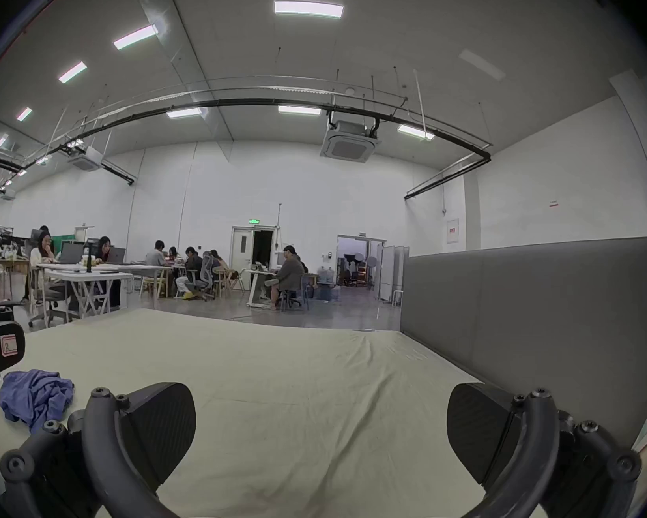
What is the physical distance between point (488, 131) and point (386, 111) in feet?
10.313

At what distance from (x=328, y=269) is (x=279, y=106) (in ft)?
17.223

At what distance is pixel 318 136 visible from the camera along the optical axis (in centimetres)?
693.9

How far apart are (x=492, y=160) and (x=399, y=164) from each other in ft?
11.596

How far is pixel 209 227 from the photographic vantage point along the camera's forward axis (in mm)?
6816

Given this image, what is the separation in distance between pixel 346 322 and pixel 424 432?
360.4 cm

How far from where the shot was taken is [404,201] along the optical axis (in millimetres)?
7825

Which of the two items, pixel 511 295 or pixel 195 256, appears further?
pixel 195 256

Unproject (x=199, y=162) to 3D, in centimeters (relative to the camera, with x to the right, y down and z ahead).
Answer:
(-440.1, -354.8, 680.3)

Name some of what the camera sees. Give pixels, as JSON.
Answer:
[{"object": "grey headboard", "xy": [535, 300]}]

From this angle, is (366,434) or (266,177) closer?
(366,434)

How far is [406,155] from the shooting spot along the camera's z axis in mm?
7425

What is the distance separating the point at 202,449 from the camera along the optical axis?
0.289 m

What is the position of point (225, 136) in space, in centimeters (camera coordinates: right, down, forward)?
(-314.1, -402.0, 615.7)

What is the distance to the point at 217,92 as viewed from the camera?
442.7cm

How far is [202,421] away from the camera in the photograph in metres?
0.379

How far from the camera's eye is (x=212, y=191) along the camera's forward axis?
686.0cm

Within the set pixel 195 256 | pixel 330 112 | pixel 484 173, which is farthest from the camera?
pixel 484 173
